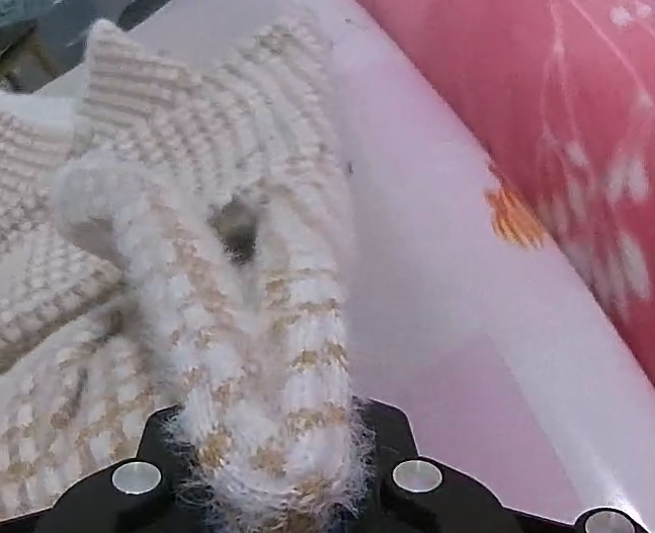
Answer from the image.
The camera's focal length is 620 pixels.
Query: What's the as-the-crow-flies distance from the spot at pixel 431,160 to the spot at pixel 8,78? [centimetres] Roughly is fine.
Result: 115 centimeters.
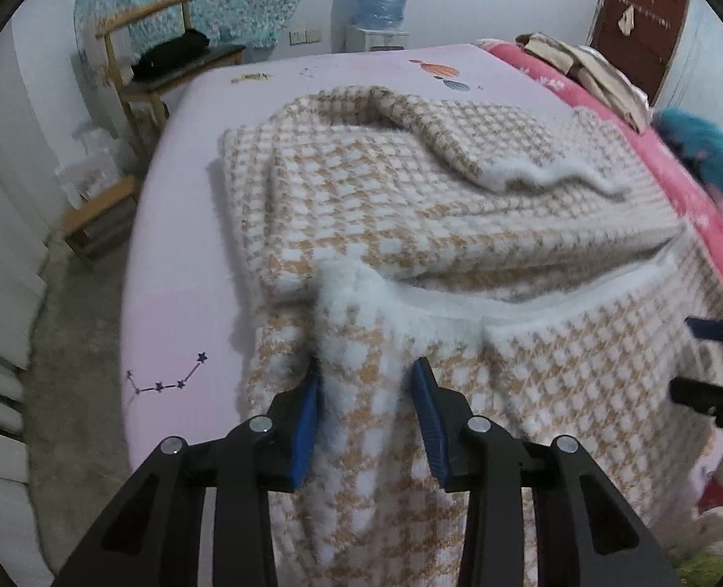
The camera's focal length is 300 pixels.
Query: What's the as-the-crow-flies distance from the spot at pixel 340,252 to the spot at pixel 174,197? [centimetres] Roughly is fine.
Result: 17 centimeters.
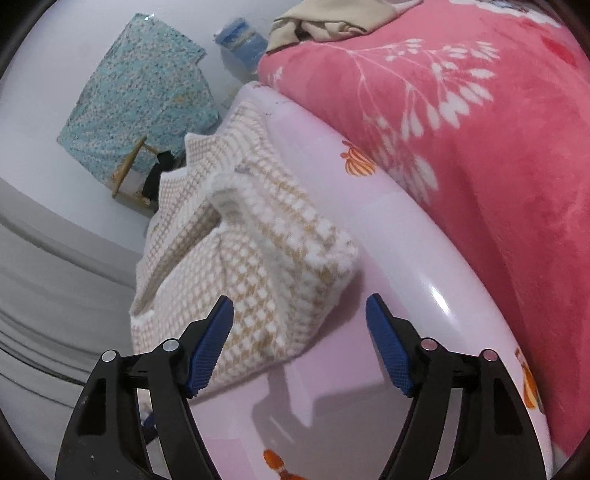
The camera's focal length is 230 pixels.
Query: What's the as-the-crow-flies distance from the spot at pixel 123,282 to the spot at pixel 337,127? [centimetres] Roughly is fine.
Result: 185 centimeters.
